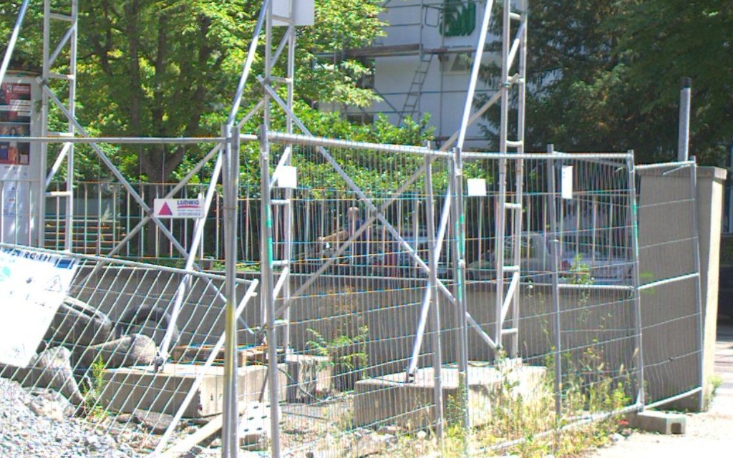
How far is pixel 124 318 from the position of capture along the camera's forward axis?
18.8 meters

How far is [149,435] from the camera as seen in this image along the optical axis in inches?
684

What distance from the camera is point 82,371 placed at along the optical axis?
18.1 meters

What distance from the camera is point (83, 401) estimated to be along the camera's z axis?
17825 mm

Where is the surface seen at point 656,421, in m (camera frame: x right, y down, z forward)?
(2.10, 1.38, 17.84)

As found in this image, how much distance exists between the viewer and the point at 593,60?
4458cm

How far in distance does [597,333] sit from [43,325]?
4.60 meters

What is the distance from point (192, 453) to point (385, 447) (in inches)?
50.2

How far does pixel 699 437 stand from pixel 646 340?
2.17 metres

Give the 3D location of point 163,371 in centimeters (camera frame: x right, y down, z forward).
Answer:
(-152, 106, 1833)

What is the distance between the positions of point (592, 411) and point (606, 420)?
674 millimetres

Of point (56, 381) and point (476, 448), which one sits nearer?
point (476, 448)

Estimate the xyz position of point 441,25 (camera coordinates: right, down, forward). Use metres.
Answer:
(1.76, -4.78, 58.00)

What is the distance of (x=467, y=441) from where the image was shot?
1412cm

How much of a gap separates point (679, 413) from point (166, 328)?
4.61 meters

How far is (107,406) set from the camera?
18.0 metres

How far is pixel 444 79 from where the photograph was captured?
58.0 meters

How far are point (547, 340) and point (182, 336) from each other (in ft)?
10.7

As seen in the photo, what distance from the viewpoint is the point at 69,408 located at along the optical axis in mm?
15979
